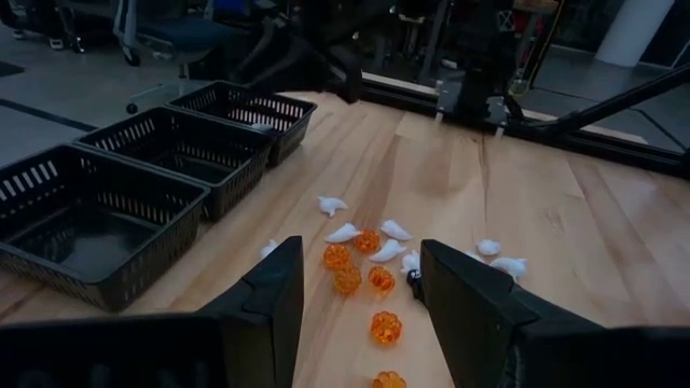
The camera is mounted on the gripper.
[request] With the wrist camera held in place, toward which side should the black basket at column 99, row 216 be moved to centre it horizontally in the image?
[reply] right
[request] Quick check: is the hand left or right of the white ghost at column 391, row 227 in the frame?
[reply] left
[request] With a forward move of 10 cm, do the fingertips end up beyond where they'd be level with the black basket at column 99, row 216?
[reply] no
